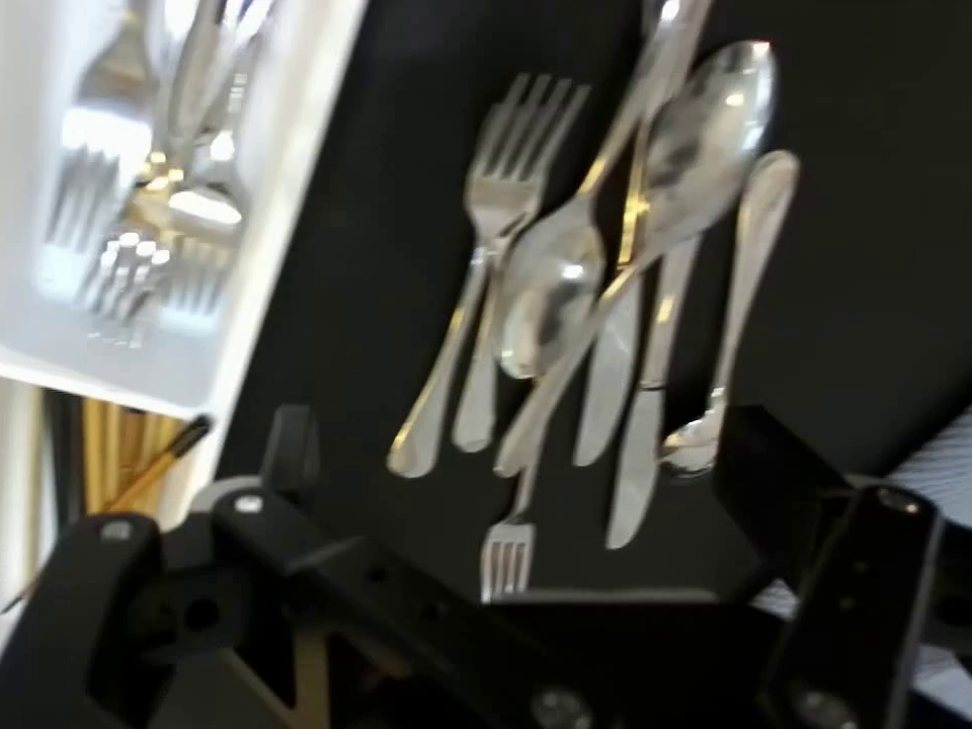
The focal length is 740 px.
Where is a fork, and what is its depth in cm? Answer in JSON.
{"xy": [106, 135], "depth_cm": 25.4}
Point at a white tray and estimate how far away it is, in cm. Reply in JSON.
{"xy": [7, 342], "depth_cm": 27.2}
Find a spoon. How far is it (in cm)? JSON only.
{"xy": [709, 125], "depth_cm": 25.4}
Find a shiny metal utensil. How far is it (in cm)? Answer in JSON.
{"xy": [691, 443], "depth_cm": 35.0}
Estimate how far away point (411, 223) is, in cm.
28.5
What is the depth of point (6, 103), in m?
0.233
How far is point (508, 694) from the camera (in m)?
0.070
